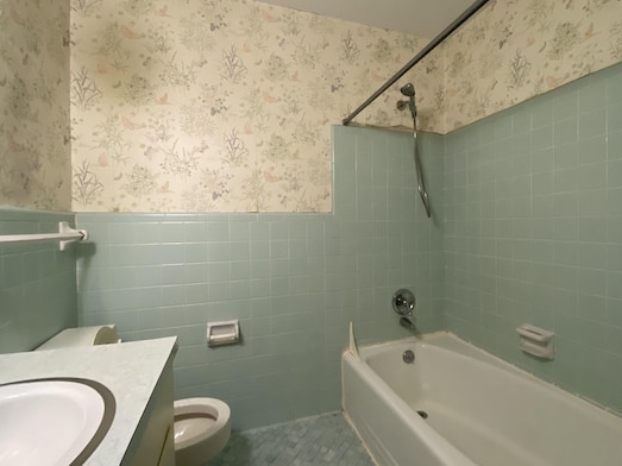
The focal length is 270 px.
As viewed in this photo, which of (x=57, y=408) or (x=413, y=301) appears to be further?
(x=413, y=301)

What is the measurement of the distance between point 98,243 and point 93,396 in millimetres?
1010

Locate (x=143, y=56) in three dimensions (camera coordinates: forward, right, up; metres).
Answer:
(1.31, -0.76, 0.82)

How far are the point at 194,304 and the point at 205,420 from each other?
1.66ft

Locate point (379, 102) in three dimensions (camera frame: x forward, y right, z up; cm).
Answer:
(156, 43, 78)

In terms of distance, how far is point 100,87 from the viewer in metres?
1.27

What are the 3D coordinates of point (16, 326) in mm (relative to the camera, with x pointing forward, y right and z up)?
(873, -852, -272)

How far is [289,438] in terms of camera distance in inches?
54.8

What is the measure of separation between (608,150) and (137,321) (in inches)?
82.2

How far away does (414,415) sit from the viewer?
0.99 meters

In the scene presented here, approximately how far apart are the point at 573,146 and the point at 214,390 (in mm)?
1984

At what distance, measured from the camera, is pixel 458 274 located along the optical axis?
5.23 ft

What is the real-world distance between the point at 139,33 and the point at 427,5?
1.46 metres

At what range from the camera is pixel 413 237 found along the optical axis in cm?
163

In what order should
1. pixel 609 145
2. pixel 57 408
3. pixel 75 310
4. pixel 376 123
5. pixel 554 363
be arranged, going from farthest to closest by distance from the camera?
pixel 376 123 → pixel 75 310 → pixel 554 363 → pixel 609 145 → pixel 57 408

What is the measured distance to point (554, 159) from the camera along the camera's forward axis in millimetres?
1070

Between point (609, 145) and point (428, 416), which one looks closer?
point (609, 145)

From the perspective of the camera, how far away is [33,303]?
3.16 feet

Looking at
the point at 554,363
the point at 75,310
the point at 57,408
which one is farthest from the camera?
the point at 75,310

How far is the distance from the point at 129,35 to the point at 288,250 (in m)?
1.24

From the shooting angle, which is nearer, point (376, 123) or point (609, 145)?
point (609, 145)

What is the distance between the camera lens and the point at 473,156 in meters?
1.47

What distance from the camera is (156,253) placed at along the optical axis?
1344 millimetres
